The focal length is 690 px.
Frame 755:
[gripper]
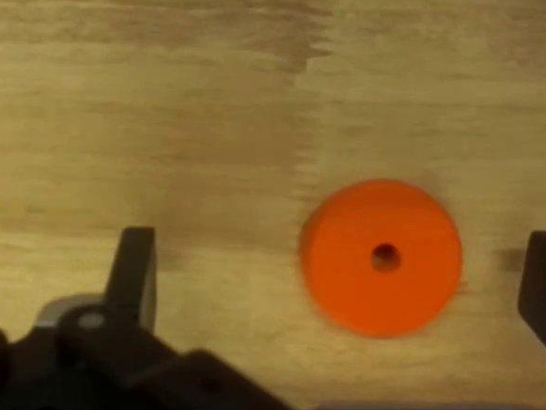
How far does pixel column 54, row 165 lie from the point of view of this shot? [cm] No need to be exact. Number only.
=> 16
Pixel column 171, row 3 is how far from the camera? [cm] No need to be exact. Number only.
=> 16
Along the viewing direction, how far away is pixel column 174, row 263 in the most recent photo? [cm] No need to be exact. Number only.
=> 17
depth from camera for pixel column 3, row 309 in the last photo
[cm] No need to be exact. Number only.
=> 17
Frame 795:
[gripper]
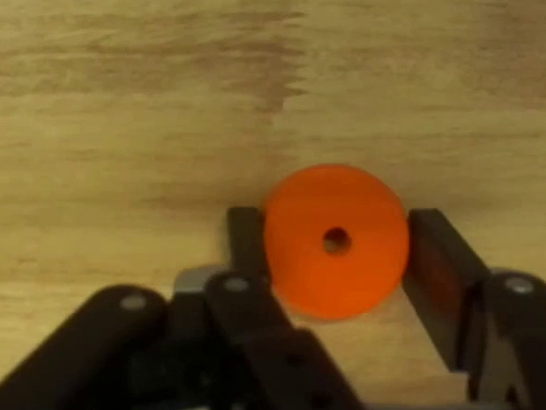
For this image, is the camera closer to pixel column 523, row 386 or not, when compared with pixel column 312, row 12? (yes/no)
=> Yes.
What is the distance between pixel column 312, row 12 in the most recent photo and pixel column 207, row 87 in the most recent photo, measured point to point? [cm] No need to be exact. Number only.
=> 3
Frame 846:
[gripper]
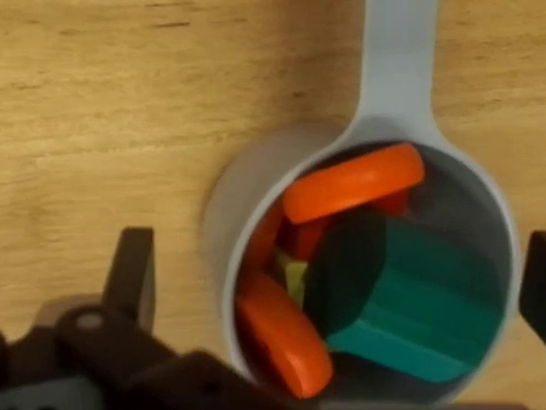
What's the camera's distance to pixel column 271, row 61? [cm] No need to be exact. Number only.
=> 22
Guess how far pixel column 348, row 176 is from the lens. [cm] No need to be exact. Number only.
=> 19
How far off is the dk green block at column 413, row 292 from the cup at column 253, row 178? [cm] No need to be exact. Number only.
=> 5
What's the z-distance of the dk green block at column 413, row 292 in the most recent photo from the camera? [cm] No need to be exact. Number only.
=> 19
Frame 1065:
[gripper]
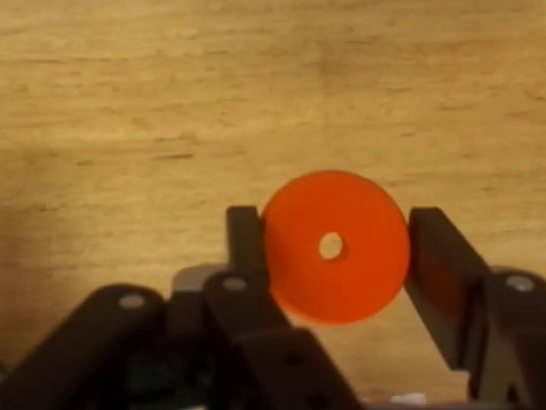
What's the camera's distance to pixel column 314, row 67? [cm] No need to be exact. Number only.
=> 23
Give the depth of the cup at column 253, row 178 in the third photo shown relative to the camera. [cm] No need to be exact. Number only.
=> 20
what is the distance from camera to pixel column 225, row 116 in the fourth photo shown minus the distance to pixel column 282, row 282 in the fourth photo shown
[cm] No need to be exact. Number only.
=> 7
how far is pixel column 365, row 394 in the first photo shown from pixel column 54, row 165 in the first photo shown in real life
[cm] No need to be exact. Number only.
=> 10
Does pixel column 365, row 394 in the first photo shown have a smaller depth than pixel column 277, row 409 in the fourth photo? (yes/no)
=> No.
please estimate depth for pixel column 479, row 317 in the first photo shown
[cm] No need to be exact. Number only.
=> 18
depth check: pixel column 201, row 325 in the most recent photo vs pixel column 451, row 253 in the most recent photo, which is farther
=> pixel column 451, row 253 in the most recent photo
